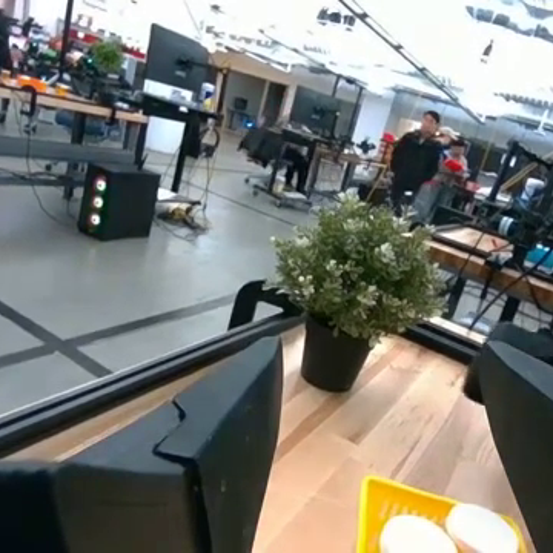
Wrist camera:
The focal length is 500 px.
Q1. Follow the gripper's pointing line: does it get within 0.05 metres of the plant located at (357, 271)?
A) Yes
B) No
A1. B

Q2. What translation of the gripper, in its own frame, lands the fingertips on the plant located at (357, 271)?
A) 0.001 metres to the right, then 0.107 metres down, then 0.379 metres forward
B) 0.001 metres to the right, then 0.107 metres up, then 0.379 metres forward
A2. A

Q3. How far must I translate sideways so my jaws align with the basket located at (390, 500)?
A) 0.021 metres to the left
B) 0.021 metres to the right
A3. B

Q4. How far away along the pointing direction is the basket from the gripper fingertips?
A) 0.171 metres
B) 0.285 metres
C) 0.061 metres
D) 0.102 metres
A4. A

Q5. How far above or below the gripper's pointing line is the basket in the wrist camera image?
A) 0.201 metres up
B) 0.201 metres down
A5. B

